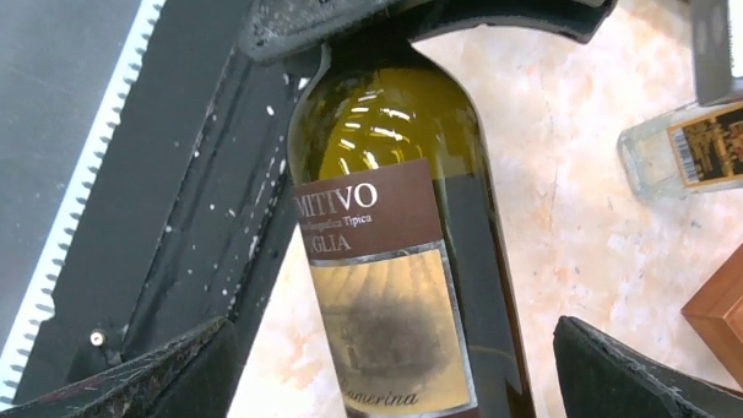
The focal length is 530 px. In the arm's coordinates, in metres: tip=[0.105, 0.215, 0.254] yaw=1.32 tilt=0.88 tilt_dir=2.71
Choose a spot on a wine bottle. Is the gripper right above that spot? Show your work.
Wine bottle: pixel (385, 144)
Spot straight below the gripper: (380, 320)
Gap right in the image ≈ 0.001 m
Gap up in the image ≈ 0.057 m
Image right, in the arm's axes = (cos(yaw), sin(yaw)) = (cos(1.32), sin(1.32)) = (0.248, 0.969)
Image up, in the arm's axes = (-sin(yaw), cos(yaw)) = (-0.969, 0.248)
Move = gap right × image right + gap up × image up = 0.001 × (0.248, 0.969) + 0.057 × (-0.969, 0.248) = (-0.055, 0.015) m
New position = tip + move = (0.105, 0.215) + (-0.055, 0.015) = (0.050, 0.230) m
Length of the move = √((-0.055)² + 0.015²) = 0.057 m
Lined up (within 0.02 m)? 0.057 ≥ 0.02, so no
